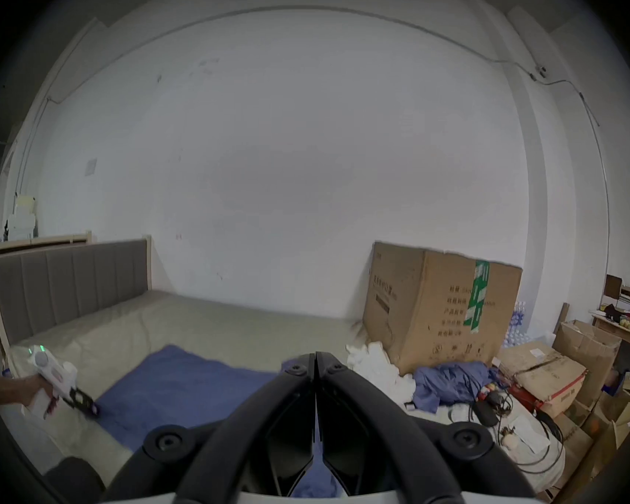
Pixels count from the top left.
[request] Work out how far the surface at column 211, row 265 is from the camera's viewpoint. A rough figure will do. Use a full sentence.
[reply] The surface at column 211, row 265 is at a depth of 1228 mm.
[request] please estimate depth for the surface at column 244, row 187
A rough figure will do. Use a full sentence.
[reply] Looking through the camera, the surface at column 244, row 187 is about 1192 mm away.
[request] The surface at column 271, row 262 — depth? A rough figure will do. Use a full sentence.
[reply] From the lens, the surface at column 271, row 262 is about 1226 mm away.
[request] Can you tell how far the surface at column 372, row 283 is from the camera? A rough figure will do. Use a full sentence.
[reply] The distance between the camera and the surface at column 372, row 283 comes out to 1153 mm.
[request] Is the surface at column 189, row 113 at less than 710 mm from the camera?
[reply] No.
